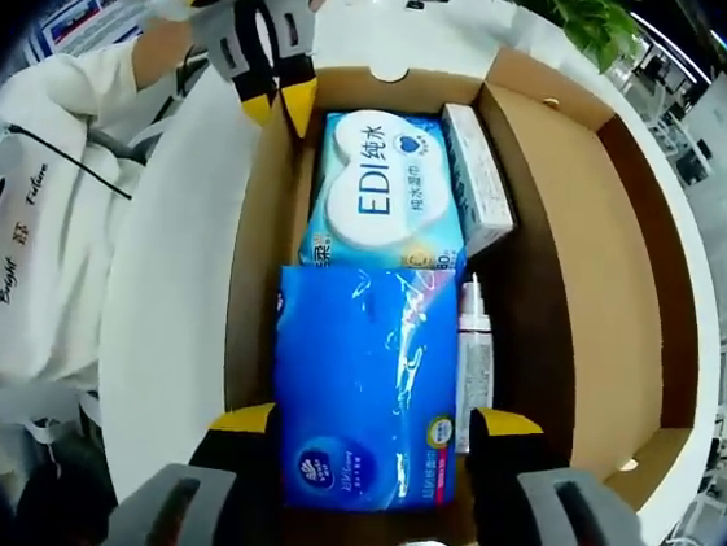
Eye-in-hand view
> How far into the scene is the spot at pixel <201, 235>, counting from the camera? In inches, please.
I'd estimate 8.3in.
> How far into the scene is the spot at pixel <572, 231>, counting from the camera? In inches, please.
I'd estimate 4.8in.
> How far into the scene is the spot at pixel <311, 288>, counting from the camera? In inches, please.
I'd estimate 5.5in.
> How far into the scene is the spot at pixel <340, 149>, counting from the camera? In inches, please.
I'd estimate 6.5in.
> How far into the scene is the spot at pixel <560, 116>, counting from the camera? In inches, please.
I'd estimate 6.7in.
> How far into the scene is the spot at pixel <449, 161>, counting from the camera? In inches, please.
I'd estimate 7.2in.
